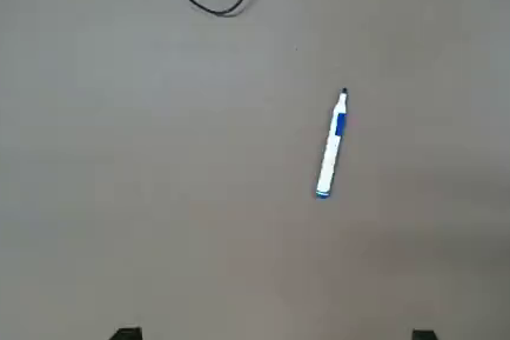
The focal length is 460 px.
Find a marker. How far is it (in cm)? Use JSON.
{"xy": [340, 111], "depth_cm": 55.6}
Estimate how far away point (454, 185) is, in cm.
56.7
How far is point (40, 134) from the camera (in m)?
0.591
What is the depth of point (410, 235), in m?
0.580
